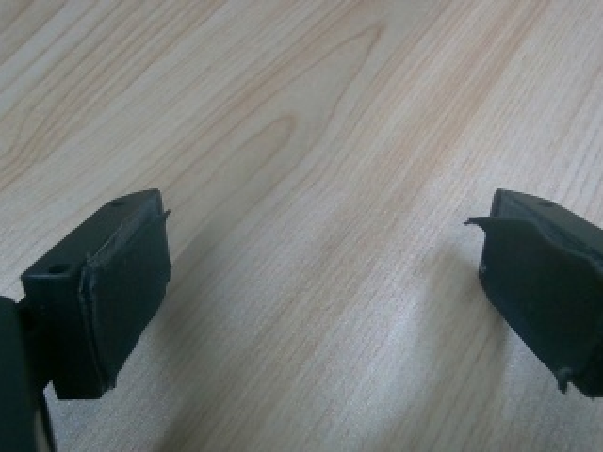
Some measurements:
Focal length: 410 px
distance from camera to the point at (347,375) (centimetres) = 9.6
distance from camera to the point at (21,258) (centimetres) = 10.4
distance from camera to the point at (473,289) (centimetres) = 10.5
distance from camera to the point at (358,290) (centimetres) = 10.4
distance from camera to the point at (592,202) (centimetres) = 11.6
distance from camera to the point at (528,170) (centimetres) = 11.9
